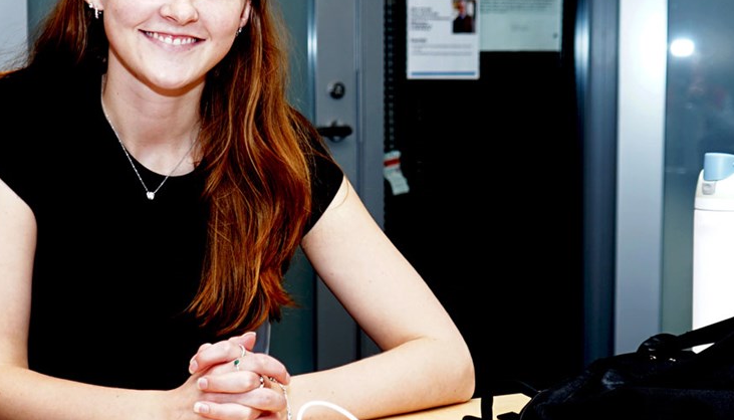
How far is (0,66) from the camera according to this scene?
2.69m

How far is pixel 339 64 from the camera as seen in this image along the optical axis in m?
3.23

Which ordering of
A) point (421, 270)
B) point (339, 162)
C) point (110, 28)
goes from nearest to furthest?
point (110, 28) < point (339, 162) < point (421, 270)

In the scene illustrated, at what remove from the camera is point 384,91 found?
3.35 metres

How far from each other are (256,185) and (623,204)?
180 centimetres

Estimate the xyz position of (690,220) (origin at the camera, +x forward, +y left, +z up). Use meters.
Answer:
(3.33, -0.92, -0.03)

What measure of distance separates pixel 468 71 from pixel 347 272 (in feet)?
6.94

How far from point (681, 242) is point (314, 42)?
1.19 meters

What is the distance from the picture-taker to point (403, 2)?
3515 millimetres

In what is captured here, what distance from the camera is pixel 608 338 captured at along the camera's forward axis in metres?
3.42

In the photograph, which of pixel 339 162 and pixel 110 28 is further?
pixel 339 162

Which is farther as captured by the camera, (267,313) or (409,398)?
(267,313)

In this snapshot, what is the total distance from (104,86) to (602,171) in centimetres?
202

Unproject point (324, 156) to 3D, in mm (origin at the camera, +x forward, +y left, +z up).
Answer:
(1760, 65, 82)

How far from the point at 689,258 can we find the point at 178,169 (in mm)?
2031

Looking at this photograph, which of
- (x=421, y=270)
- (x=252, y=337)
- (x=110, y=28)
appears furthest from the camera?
(x=421, y=270)

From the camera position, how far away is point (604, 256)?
11.3 feet

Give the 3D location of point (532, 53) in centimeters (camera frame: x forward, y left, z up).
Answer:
(377, -54, 51)

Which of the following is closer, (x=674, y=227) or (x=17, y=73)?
(x=17, y=73)

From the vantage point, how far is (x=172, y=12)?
5.09 ft

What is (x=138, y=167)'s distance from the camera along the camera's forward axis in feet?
5.50

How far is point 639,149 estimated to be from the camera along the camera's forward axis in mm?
3249

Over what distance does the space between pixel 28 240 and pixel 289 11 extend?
177cm
